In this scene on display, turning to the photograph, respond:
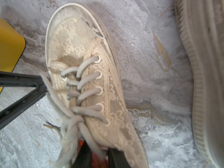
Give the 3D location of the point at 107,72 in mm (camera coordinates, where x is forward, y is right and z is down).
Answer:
(96, -5, -11)

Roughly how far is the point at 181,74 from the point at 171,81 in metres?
0.013

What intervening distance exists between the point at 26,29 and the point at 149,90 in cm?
25.5

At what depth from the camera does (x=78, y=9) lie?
102 millimetres

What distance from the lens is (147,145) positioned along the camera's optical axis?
139 mm

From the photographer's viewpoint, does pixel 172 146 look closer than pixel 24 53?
Yes

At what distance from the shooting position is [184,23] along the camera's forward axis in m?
0.123

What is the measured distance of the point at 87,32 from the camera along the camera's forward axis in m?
0.110

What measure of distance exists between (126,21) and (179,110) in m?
0.139

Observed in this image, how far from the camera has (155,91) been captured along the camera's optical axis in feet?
0.456

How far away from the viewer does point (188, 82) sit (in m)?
0.135

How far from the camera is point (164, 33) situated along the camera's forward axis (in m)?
0.140

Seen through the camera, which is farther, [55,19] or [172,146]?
[172,146]

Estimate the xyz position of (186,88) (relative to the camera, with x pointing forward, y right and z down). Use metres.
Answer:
(0.135, 0.096, 0.005)

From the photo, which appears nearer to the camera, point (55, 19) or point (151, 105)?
point (55, 19)

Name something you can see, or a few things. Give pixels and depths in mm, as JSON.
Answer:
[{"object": "yellow clock", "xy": [5, 47], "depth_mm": 140}]

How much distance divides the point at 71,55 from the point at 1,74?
0.068 metres

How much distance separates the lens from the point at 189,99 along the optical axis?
5.30 inches
